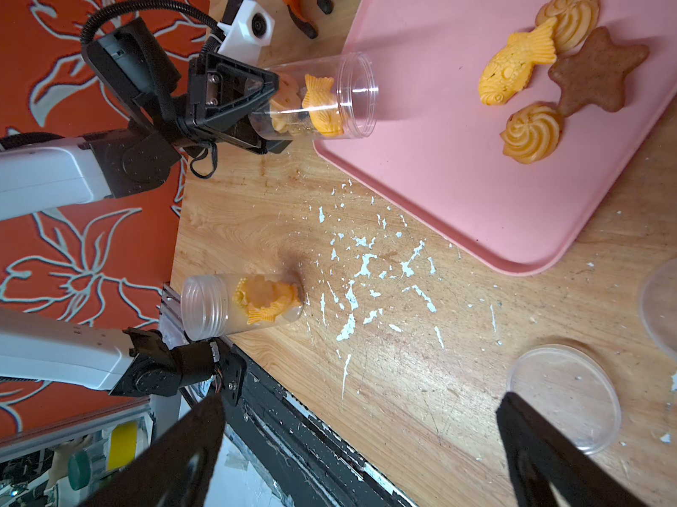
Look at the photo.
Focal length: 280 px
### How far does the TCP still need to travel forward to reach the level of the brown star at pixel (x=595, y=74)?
~15.3cm

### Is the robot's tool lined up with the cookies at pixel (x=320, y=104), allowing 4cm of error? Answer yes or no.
No

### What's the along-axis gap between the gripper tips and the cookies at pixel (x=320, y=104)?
~23.7cm

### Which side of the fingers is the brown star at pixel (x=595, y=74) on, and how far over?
Right 15.2cm

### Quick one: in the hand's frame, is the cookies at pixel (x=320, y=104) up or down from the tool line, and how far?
Up 8.0cm

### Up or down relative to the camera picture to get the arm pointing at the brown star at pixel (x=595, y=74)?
Up

